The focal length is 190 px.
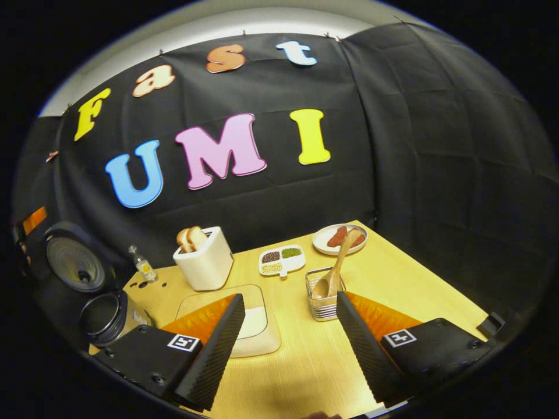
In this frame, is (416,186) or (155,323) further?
(416,186)

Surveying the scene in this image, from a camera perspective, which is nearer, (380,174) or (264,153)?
(264,153)

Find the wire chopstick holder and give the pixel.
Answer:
(325, 299)

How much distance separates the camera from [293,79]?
73.8 cm

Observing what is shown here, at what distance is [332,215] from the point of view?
90.9 centimetres

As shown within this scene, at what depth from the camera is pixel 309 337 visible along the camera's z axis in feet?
0.94

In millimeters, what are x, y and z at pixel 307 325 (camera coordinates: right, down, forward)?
(56, 279, 322)

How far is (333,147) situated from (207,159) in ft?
1.97

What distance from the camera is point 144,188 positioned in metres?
0.66

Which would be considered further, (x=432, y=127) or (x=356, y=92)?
(x=356, y=92)

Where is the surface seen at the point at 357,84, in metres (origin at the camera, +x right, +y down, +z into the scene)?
(0.482, -0.916, 0.842)

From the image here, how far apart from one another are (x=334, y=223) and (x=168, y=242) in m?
0.82

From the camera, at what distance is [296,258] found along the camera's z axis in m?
0.59

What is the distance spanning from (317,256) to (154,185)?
29.41 inches

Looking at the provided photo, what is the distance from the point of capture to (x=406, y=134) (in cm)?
72.2

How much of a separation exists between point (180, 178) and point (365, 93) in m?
1.15

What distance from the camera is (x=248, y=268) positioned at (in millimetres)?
611

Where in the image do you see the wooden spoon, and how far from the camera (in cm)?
[334, 269], 34.9 cm

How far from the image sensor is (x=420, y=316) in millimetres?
231
